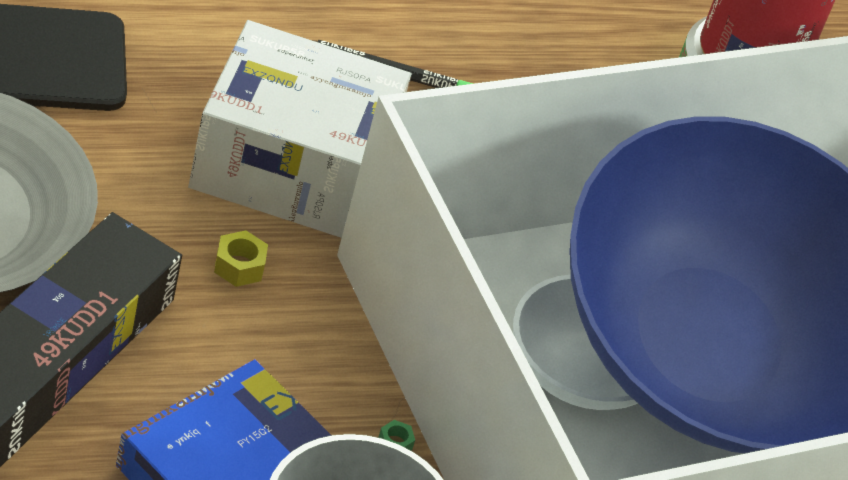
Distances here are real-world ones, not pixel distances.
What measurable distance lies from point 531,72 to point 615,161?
0.697ft

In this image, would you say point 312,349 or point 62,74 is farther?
point 62,74

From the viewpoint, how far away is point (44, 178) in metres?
1.286

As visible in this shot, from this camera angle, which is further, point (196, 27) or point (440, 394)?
point (196, 27)

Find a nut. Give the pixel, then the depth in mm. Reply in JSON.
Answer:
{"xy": [243, 249], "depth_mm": 1286}

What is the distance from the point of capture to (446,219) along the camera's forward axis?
116.9cm

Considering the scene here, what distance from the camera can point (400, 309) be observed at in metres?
1.234

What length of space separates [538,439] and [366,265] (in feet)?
0.654

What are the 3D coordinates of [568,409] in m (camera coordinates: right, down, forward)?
(0.076, 0.089, 1.258)

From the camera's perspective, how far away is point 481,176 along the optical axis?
1293mm

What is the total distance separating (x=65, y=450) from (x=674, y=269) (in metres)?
0.339

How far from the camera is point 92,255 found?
1.218 m

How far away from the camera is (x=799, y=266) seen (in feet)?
4.241

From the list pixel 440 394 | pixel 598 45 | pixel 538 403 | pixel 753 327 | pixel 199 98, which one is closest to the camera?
pixel 538 403

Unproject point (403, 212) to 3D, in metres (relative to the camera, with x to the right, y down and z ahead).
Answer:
(-0.010, -0.014, 1.212)

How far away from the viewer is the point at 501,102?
125.3 cm

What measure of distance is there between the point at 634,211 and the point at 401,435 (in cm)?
17.5

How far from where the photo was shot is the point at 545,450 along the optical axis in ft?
3.607
